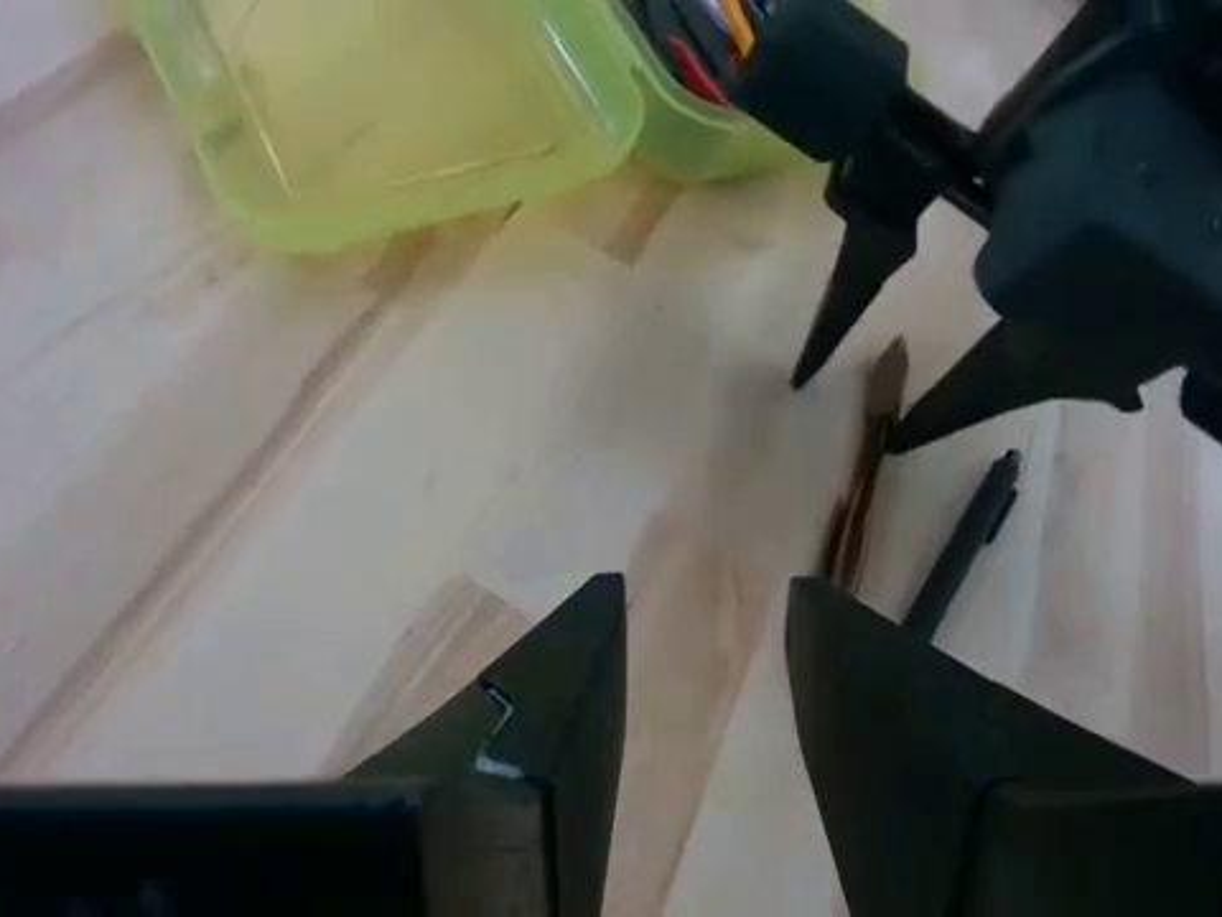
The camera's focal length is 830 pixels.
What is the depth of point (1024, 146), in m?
0.202
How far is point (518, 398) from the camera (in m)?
0.248
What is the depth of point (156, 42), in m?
0.259
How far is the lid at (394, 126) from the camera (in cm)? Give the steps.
Real size: about 14.5 cm
Edges: (187, 126), (640, 126)
Size in pixels = 640 - 187 = 453 px
Depth = focal length * real size / size in pixels = 830 * 14.5 / 453 = 26.6 cm
